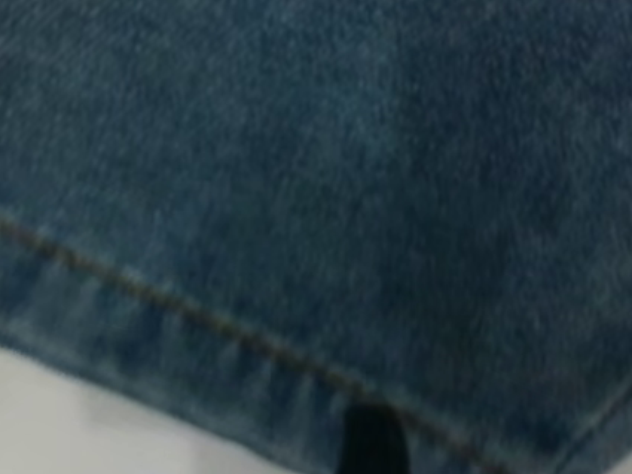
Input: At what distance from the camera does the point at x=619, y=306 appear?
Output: about 12.0 cm
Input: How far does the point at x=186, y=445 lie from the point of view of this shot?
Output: about 12.9 cm
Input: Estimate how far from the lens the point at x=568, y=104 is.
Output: about 11.3 cm
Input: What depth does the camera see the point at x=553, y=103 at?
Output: about 11.3 cm
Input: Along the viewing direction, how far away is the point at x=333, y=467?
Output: about 12.6 cm
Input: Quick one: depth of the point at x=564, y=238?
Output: about 11.7 cm
